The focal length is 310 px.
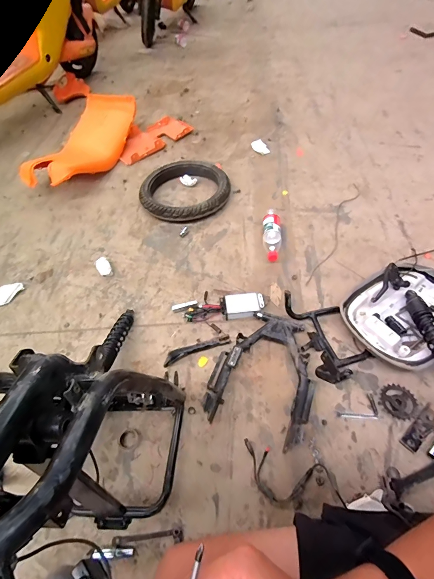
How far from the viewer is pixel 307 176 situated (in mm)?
1315

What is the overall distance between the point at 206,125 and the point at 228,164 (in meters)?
0.362

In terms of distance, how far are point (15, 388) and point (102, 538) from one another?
435 millimetres

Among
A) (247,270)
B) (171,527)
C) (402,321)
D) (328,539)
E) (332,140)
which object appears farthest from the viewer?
(332,140)

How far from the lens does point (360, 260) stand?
1026 mm

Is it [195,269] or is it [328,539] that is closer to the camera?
[328,539]

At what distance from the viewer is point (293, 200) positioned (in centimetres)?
122.2

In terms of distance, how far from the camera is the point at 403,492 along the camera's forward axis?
645mm

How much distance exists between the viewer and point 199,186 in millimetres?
1318

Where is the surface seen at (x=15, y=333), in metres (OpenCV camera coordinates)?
(-0.593, 0.129, 0.924)

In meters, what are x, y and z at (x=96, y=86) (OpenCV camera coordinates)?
(-0.758, -1.274, 1.972)

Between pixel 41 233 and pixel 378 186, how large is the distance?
4.337 feet

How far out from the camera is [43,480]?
0.288m

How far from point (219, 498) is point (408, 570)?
18.84 inches

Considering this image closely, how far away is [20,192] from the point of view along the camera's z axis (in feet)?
4.391

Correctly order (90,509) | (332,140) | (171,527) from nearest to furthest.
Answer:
(90,509) → (171,527) → (332,140)

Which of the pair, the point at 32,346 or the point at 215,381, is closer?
the point at 215,381

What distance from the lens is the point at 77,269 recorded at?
106.7cm

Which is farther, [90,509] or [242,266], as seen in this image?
[242,266]

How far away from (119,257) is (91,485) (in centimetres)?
75.8

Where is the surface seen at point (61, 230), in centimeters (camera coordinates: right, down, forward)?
(-59.4, -22.4, 119.7)

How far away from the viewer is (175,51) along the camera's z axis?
2322 millimetres

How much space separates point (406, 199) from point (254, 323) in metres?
0.800
